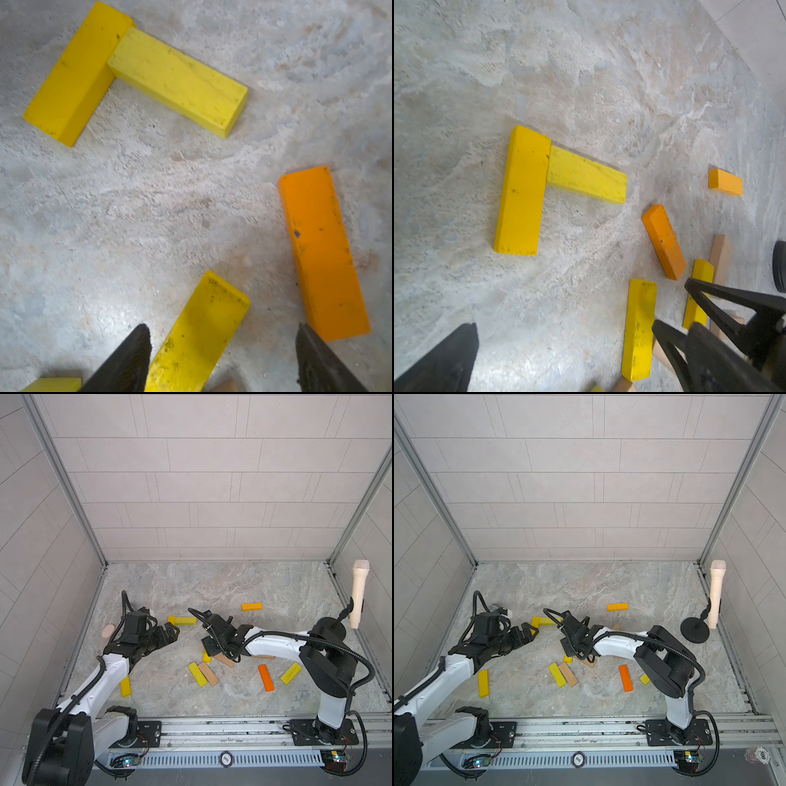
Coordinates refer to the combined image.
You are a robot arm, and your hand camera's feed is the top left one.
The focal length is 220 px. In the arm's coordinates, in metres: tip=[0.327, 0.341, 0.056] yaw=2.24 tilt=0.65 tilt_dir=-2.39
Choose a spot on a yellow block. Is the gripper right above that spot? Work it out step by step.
Yellow block: pixel (197, 340)
Going straight down, the gripper lands at: (223, 315)
Gap right in the picture ≈ -0.014 m
Gap up in the picture ≈ -0.012 m
Picture right, in the arm's axes = (cos(yaw), sin(yaw)) = (cos(2.24), sin(2.24)) = (-0.620, 0.784)
Picture up, in the arm's axes = (-sin(yaw), cos(yaw)) = (-0.784, -0.620)
Move = gap right · picture right + gap up · picture up = -0.014 · (-0.620, 0.784) + (-0.012) · (-0.784, -0.620) = (0.018, -0.004) m
New position = tip + move = (0.327, 0.341) + (0.018, -0.004) = (0.345, 0.337) m
Length of the move = √(0.018² + (-0.004)²) = 0.018 m
Lined up (within 0.02 m)? 0.018 < 0.02, so yes
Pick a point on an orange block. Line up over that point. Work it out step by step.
Orange block: pixel (322, 254)
Going straight down, the gripper lands at: (223, 315)
Gap right in the picture ≈ 0.055 m
Gap up in the picture ≈ 0.031 m
Picture right, in the arm's axes = (cos(yaw), sin(yaw)) = (cos(2.24), sin(2.24)) = (-0.620, 0.784)
Picture up, in the arm's axes = (-sin(yaw), cos(yaw)) = (-0.784, -0.620)
Move = gap right · picture right + gap up · picture up = 0.055 · (-0.620, 0.784) + 0.031 · (-0.784, -0.620) = (-0.058, 0.024) m
New position = tip + move = (0.327, 0.341) + (-0.058, 0.024) = (0.269, 0.365) m
Length of the move = √((-0.058)² + 0.024²) = 0.063 m
Lined up before the move (within 0.02 m)? 0.063 ≥ 0.02, so no
